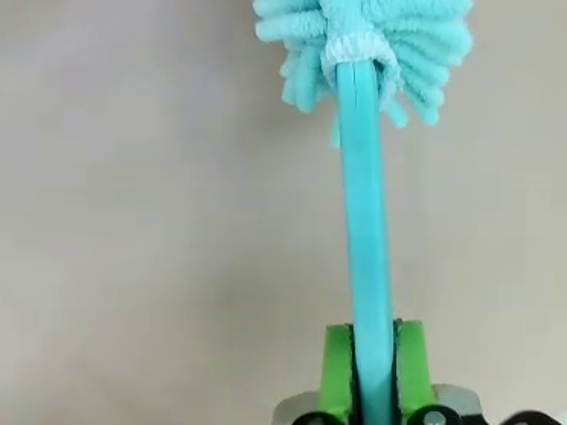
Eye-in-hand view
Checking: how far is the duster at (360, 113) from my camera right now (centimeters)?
12.4 cm.
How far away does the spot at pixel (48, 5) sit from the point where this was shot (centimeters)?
26.9 cm.
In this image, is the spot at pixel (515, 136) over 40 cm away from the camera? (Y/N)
N.
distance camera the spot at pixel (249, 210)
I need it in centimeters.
29.6 cm.
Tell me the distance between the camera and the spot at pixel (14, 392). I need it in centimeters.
29.3 cm.
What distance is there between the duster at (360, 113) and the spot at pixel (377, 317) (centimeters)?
4.7 cm.
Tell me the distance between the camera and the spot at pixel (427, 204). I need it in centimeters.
30.8 cm.
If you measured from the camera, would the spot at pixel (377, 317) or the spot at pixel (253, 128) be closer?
The spot at pixel (377, 317).
